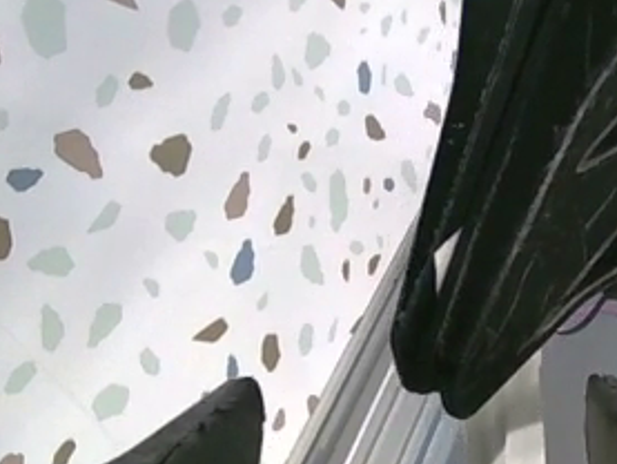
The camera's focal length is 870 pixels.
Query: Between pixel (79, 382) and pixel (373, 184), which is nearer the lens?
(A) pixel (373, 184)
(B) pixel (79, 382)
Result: B
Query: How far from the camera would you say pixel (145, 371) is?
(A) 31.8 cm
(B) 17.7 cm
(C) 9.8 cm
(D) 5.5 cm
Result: A
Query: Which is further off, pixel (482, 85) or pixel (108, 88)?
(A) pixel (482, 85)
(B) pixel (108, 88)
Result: B
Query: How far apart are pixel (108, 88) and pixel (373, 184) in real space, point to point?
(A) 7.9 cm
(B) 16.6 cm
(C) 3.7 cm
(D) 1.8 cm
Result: B
